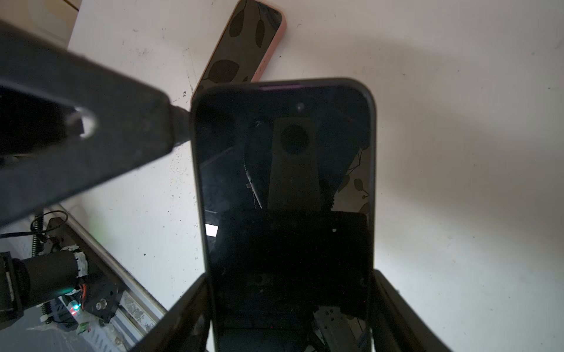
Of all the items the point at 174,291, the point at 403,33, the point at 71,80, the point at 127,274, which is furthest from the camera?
the point at 127,274

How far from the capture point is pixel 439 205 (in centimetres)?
18.3

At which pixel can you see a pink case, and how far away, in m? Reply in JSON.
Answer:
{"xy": [244, 45], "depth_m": 0.243}

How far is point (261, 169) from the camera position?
3.26 inches

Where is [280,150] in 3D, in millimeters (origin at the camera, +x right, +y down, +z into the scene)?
(-4, -8, 81)

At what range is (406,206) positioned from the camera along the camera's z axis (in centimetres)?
19.1

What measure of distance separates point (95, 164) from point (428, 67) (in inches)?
9.71

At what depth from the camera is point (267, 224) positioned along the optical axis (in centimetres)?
8.5

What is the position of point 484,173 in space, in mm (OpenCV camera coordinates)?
(171, 2, 174)

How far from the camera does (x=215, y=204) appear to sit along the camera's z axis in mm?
85

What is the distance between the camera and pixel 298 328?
0.09 metres

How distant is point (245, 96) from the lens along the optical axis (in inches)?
3.06

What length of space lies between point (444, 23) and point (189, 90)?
304mm

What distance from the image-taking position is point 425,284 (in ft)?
0.60

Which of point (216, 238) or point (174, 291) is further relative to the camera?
point (174, 291)

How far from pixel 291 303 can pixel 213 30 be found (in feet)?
1.04

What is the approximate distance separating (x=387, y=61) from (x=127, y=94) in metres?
0.23

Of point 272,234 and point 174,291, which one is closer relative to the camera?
point 272,234

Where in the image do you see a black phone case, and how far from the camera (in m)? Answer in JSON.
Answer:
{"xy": [373, 152], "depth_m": 0.080}
